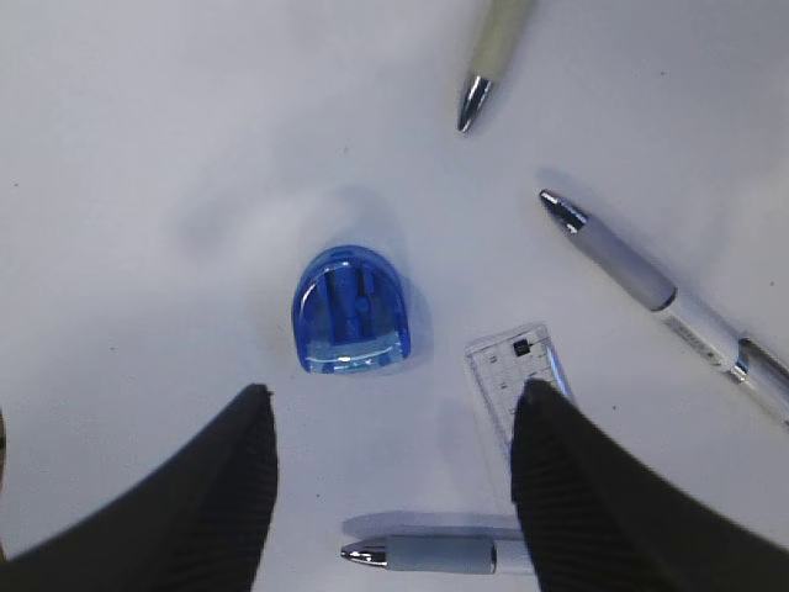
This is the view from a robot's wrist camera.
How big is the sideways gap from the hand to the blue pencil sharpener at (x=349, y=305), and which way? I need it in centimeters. left: 1.2 centimeters
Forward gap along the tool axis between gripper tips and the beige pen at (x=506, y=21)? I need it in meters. 0.092 meters
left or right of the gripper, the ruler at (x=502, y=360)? right
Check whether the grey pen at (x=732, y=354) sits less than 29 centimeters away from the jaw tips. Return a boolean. true
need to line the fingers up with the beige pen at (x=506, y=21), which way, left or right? right
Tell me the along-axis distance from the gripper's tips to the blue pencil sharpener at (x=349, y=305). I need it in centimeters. 6.5 centimeters
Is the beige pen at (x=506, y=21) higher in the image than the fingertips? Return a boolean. true
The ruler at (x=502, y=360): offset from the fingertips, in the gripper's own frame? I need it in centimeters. right: 4.0 centimeters, down: 4.2 centimeters, forward: 7.9 centimeters
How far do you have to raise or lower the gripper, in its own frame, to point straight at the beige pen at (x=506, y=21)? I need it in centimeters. up: 6.7 centimeters
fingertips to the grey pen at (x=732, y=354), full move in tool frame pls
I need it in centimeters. right: 11.6 centimeters, down: 3.6 centimeters, forward: 7.2 centimeters
